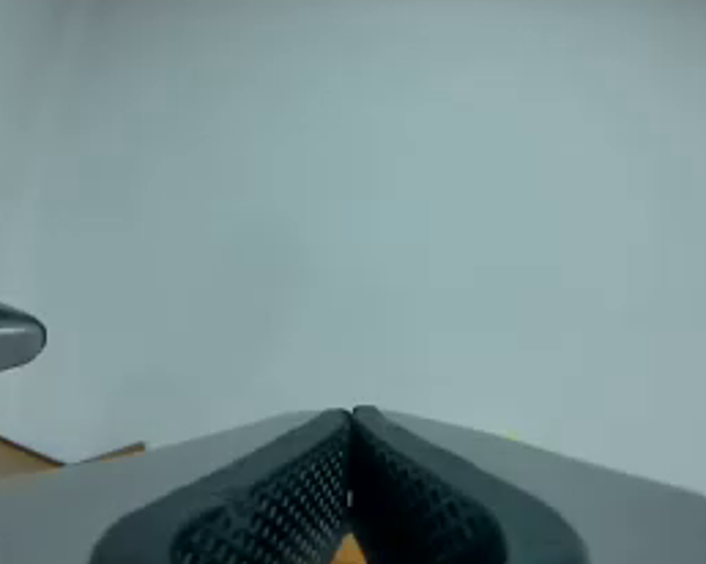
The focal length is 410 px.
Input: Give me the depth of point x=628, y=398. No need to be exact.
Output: around 106 cm
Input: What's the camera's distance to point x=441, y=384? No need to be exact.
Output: around 114 cm
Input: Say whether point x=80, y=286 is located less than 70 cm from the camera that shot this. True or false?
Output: false
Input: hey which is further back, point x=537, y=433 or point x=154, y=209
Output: point x=154, y=209
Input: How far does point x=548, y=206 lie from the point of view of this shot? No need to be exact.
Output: around 111 cm
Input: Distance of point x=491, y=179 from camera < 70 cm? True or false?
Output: false
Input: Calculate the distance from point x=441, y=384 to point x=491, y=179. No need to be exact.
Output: around 60 cm
